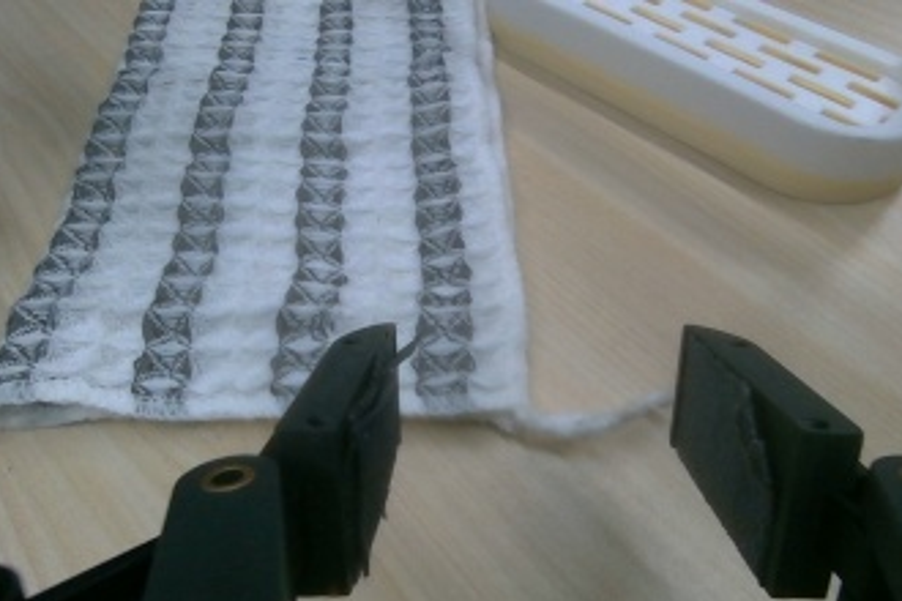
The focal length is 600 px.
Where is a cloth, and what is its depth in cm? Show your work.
Position in the image: (288, 208)
Opposite edges: (61, 215), (509, 202)
Size in the image = sqrt((509 - 61)^2 + (215 - 202)^2) = 448 px
Actual size ≈ 13.4 cm
Depth = focal length * actual size / size in the image = 600 * 13.4 / 448 = 17.9 cm
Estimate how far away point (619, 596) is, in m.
0.124
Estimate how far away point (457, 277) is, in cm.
16.1
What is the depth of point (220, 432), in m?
0.146
